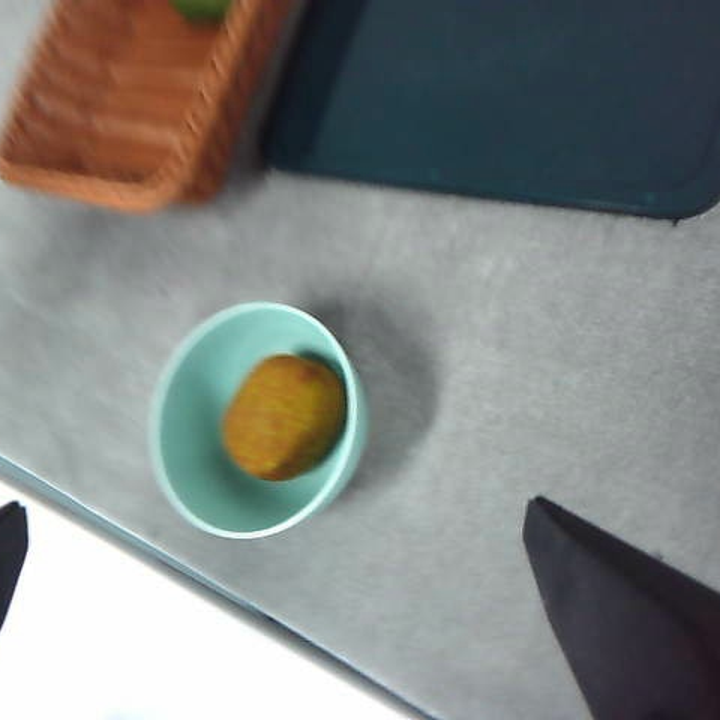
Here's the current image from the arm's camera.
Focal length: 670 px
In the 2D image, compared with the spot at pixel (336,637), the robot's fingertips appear higher.
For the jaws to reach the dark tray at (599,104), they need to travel 16 centimetres to the right, 7 centimetres up and 26 centimetres forward.
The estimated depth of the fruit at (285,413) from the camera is 34 centimetres.
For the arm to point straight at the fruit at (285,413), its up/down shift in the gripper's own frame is 8 centimetres down.
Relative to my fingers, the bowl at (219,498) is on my left.
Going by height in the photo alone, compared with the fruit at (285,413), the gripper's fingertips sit lower.
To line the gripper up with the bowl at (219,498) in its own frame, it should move 3 centimetres to the left and 13 centimetres down.
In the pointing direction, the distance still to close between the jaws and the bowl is 21 centimetres.
